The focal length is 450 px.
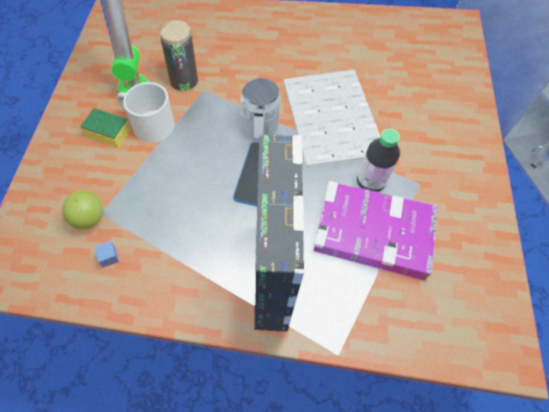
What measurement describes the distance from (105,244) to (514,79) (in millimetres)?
1472

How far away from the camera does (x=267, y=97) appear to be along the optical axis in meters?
0.876

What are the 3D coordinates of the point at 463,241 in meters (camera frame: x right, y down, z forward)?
(0.343, 0.064, 0.870)

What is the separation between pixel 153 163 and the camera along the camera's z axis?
92.4 centimetres

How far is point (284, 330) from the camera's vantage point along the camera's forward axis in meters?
0.763

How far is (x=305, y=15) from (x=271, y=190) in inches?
29.89

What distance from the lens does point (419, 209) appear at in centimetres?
85.7

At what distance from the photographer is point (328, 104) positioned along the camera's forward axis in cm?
100.3

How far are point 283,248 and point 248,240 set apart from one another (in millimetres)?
321

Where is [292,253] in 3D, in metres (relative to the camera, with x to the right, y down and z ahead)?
(0.020, 0.056, 0.531)

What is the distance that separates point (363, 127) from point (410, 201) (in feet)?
0.665

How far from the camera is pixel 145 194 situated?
2.908 feet

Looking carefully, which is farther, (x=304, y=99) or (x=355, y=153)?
(x=304, y=99)

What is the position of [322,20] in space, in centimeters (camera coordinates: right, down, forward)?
(12.1, -47.4, 115.3)

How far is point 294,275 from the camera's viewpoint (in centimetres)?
53.0

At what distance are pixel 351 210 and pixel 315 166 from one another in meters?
0.136

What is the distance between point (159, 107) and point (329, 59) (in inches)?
16.72

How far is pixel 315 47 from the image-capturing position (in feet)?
3.627

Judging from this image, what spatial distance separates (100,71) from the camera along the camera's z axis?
1048 millimetres

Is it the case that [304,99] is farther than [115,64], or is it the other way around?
[304,99]
